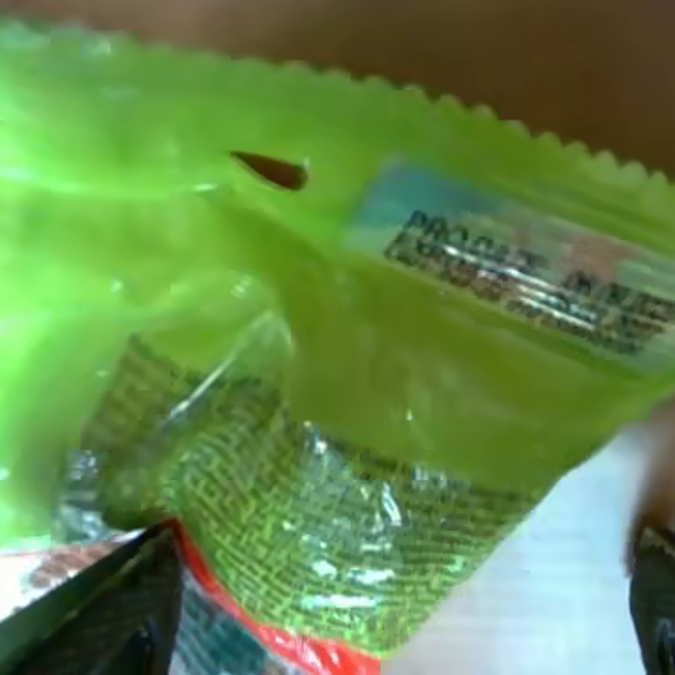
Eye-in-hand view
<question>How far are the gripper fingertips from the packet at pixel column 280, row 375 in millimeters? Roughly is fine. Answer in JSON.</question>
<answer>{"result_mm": 36}</answer>
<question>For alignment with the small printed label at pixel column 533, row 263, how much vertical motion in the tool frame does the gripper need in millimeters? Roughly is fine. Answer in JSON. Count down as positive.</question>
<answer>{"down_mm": -48}</answer>
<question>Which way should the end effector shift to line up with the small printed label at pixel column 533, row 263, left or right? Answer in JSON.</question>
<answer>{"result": "right"}</answer>
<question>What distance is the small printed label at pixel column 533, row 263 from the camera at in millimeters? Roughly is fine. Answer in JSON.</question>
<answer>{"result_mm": 75}</answer>
